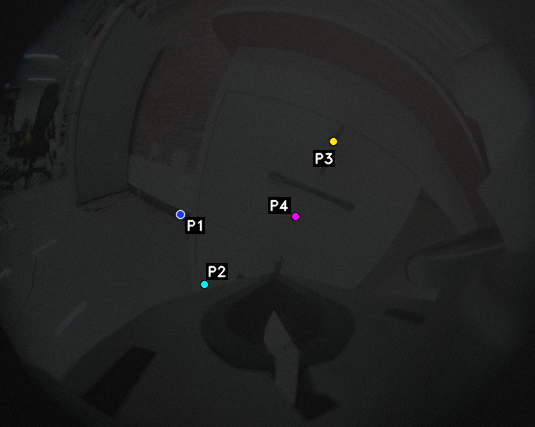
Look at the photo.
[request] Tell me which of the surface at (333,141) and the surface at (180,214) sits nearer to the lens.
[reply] surface at (333,141)
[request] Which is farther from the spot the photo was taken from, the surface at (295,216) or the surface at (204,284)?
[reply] surface at (204,284)
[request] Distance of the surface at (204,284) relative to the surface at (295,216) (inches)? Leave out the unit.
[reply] 10.8
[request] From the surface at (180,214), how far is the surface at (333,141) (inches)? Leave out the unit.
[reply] 39.7
